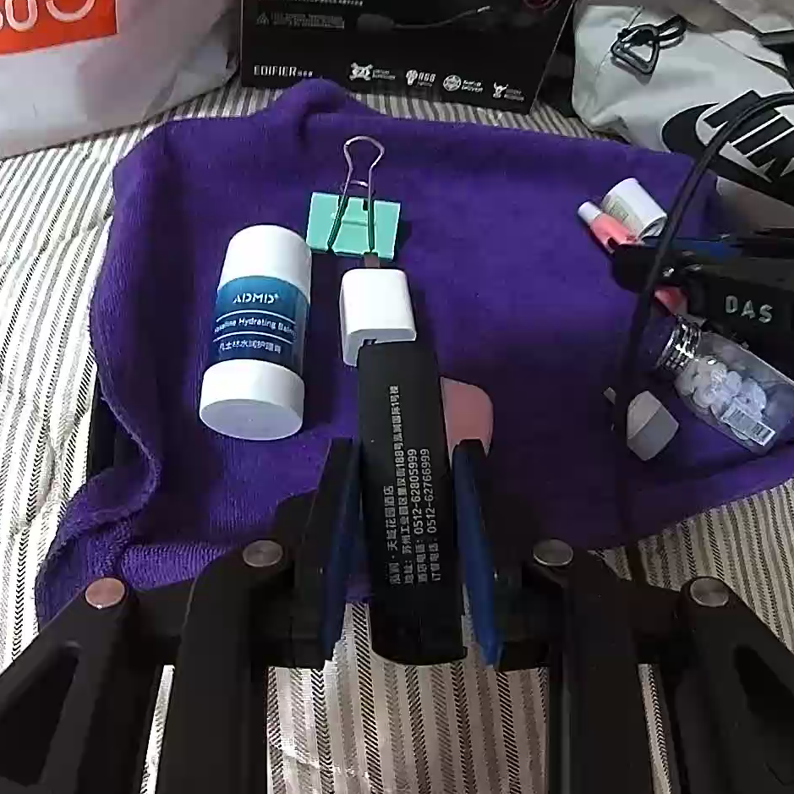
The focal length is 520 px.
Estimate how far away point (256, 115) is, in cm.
23.8
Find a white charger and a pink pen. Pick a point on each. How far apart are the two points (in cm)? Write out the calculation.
White charger: pixel (376, 315), depth: about 19.1 cm
Pink pen: pixel (603, 229), depth: about 26.6 cm
Offset in the image plane: about 12.9 cm
Depth offset = 26.6 - 19.1 = 7.5 cm
Total distance = sqrt(offset in the image plane^2 + depth offset^2) = sqrt(12.9^2 + 7.5^2) = 14.9 cm
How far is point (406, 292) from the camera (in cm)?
20.0
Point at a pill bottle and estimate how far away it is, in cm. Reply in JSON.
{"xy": [730, 387], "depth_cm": 20.5}
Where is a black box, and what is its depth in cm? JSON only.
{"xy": [408, 497], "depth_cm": 11.0}
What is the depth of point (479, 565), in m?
0.080
